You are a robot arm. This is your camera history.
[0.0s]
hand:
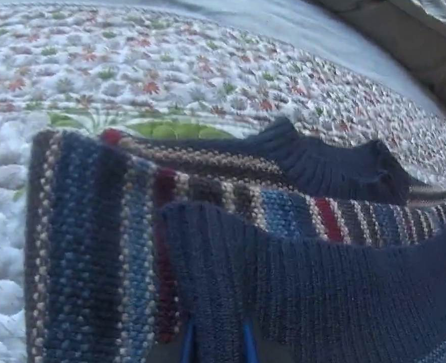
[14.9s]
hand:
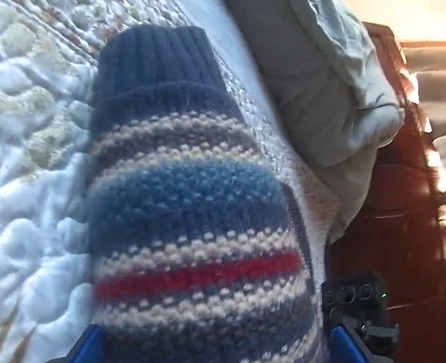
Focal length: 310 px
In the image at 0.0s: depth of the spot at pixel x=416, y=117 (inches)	17
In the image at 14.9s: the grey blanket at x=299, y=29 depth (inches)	21
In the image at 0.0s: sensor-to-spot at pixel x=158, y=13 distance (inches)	12
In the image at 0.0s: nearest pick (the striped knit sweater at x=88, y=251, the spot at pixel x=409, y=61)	striped knit sweater at x=88, y=251
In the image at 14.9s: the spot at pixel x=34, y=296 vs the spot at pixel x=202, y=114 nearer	spot at pixel x=34, y=296
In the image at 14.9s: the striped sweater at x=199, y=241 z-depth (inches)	4
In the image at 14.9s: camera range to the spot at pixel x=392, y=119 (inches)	32
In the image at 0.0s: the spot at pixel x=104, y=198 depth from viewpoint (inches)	5
